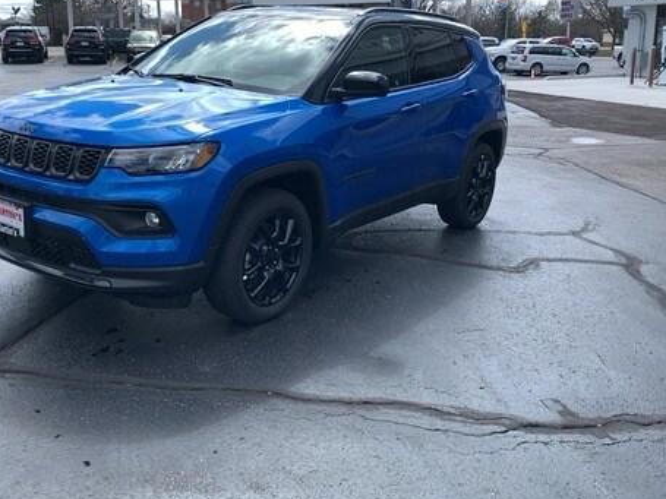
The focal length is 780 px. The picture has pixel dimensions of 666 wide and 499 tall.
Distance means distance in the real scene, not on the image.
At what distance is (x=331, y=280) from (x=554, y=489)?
2568mm

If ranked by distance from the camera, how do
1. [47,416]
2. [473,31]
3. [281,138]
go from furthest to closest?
[473,31], [281,138], [47,416]

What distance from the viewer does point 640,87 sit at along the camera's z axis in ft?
94.5

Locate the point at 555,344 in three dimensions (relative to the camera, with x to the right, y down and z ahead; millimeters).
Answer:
(1289, 550, 4618)

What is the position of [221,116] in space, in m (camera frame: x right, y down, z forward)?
(-0.59, -0.70, 4.06)

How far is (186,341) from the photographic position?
4338 mm

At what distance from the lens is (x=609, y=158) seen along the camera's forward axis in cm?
1208

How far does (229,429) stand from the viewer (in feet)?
11.4

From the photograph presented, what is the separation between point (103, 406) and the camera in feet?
11.8

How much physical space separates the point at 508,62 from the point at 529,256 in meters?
33.7

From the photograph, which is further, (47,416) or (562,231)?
(562,231)

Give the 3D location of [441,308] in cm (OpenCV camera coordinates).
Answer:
(70, 38, 510)

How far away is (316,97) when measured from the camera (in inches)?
183

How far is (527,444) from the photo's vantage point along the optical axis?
352 cm

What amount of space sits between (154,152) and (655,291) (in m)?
3.78

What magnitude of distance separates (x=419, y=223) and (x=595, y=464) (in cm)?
406

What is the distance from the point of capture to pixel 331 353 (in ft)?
14.1

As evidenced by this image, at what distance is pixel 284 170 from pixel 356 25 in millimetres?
1425

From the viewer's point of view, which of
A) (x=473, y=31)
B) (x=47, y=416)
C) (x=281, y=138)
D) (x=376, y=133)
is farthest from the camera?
(x=473, y=31)

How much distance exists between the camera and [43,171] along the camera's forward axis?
3.89 m

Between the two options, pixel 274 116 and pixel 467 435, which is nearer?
pixel 467 435

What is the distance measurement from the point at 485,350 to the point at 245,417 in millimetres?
1564

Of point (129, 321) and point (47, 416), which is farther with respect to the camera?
point (129, 321)
